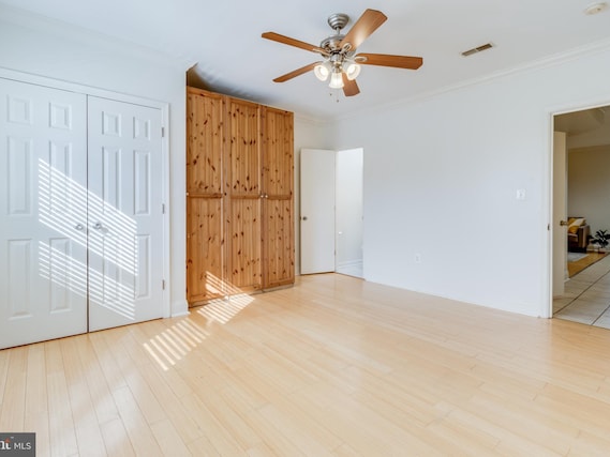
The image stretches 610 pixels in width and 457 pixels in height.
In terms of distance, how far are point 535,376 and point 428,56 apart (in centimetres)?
288

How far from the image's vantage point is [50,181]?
8.79ft

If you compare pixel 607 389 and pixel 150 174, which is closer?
pixel 607 389

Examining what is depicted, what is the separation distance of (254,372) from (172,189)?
2056 mm

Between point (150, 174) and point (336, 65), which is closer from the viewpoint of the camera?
point (336, 65)

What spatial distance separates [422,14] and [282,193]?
268 centimetres

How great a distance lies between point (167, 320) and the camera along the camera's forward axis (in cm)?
323

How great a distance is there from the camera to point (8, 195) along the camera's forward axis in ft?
8.27

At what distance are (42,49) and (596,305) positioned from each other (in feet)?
19.8

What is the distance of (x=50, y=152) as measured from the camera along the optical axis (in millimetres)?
2670

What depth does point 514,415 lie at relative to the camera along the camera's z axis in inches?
68.9

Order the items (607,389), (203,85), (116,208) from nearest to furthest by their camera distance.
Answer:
(607,389) < (116,208) < (203,85)

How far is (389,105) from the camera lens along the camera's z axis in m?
4.60

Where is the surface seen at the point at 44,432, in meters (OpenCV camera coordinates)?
(-1.30, 1.02, 1.60)

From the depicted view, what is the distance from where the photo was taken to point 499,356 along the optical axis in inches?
96.9

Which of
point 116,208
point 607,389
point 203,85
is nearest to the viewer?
point 607,389

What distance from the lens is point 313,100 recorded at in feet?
14.9

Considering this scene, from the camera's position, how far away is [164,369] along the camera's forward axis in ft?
7.36

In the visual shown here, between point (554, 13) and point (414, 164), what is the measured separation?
7.04 feet

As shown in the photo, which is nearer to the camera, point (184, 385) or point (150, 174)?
point (184, 385)

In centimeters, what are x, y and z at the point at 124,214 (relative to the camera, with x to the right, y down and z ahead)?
(-171, -13, 304)

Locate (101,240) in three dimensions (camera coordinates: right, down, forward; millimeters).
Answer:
(-1859, 107, 2923)

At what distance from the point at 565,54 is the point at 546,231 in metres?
1.70
